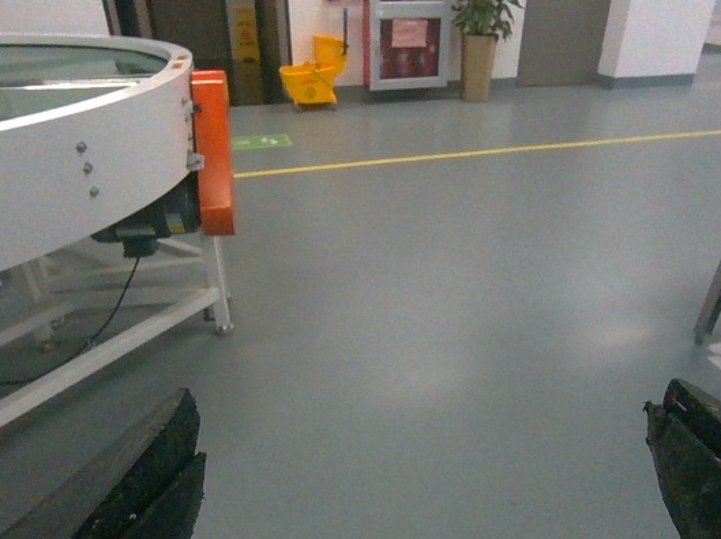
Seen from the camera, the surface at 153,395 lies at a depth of 1551 millimeters.
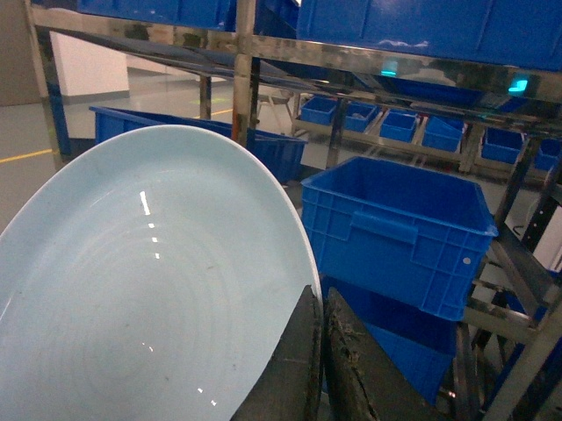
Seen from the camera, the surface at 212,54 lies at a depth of 842 millimeters.
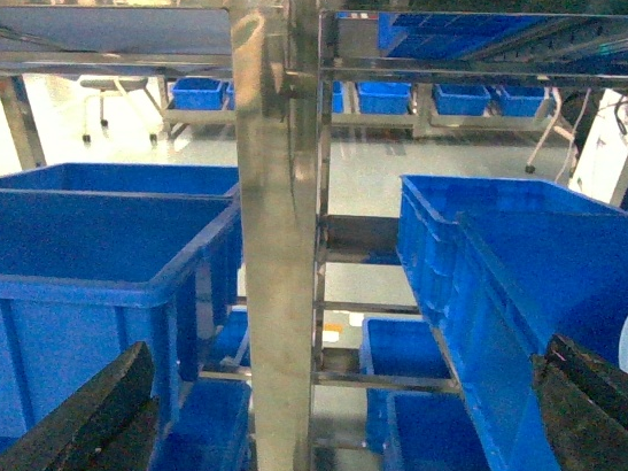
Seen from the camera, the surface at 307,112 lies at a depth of 205 millimeters.
